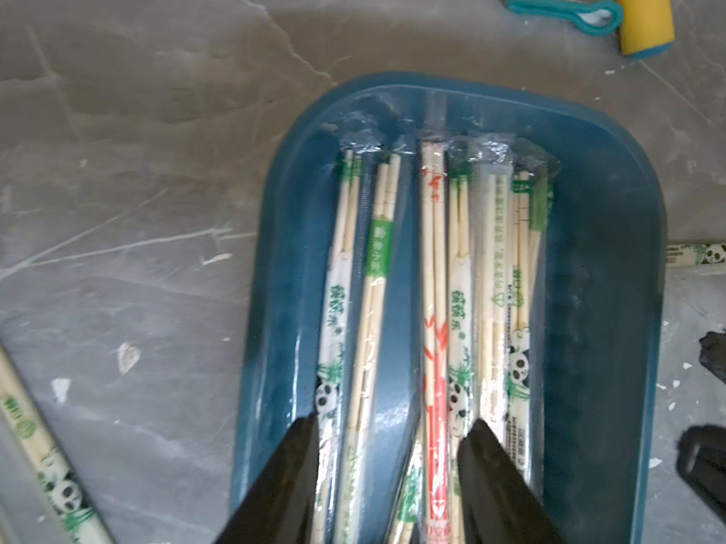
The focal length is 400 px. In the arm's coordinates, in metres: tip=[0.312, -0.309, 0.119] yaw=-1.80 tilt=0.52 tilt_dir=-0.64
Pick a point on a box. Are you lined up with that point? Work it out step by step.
Box: pixel (604, 302)
Going straight down, the gripper lands at: (335, 328)
Error right in the picture: about 0.122 m
Error up in the picture: about 0.013 m
Picture right, in the arm's axes = (cos(yaw), sin(yaw)) = (cos(-1.80), sin(-1.80)) = (-0.227, -0.974)
Picture up, in the arm's axes = (-sin(yaw), cos(yaw)) = (0.974, -0.227)
Move = error right * picture right + error up * picture up = 0.122 * (-0.227, -0.974) + 0.013 * (0.974, -0.227) = (-0.015, -0.122) m
New position = tip + move = (0.312, -0.309) + (-0.015, -0.122) = (0.297, -0.431) m
Length of the move = sqrt((-0.015)^2 + (-0.122)^2) = 0.123 m
Lined up (within 0.02 m)? 0.123 >= 0.02, so no
